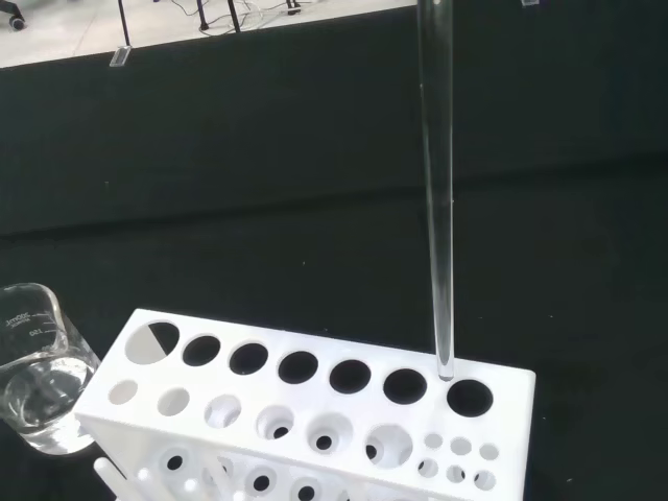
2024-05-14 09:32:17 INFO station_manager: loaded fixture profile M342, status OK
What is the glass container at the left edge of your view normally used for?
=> It is a beaker, normally used for holding, mixing and roughly measuring liquids.
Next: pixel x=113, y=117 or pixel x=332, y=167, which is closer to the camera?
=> Pixel x=332, y=167 is nearer.
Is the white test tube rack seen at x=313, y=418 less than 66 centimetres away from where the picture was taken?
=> yes
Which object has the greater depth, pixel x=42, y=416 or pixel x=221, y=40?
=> My answer is pixel x=221, y=40.
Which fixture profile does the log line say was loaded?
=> The log line says fixture profile M342 was loaded.
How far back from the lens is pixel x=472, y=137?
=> It's about 59 centimetres away.
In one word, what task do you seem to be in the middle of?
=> Inserting
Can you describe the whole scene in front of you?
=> A white rack with rows of round holes sits on a black-covered surface, with a clear glass rod or tube held upright over one of its back holes. A glass beaker with some clear liquid in it is to the left of the rack. Beyond the black surface, a pale floor with some thin dark legs and cables can be seen.
